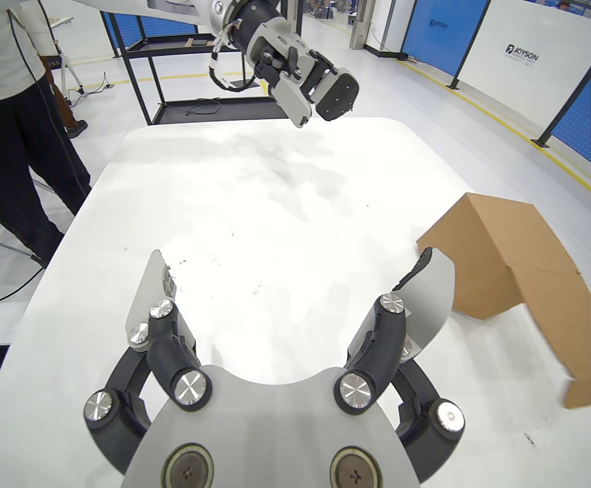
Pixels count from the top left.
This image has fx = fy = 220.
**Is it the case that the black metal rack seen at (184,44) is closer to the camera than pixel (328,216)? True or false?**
False

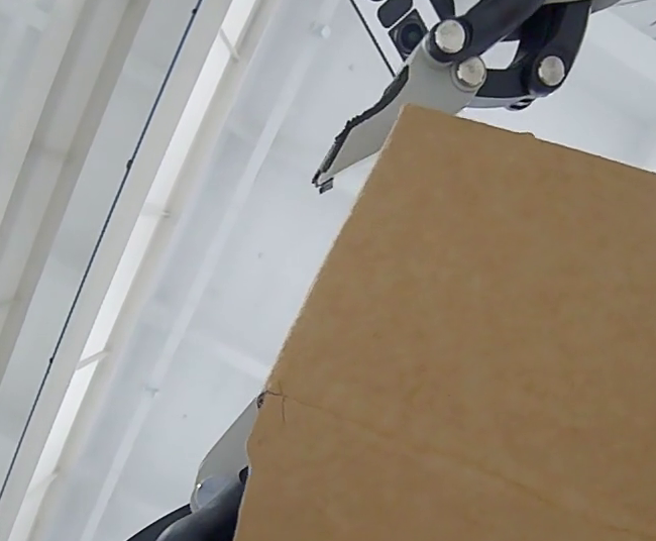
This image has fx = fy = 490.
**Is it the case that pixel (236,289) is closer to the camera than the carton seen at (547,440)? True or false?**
False

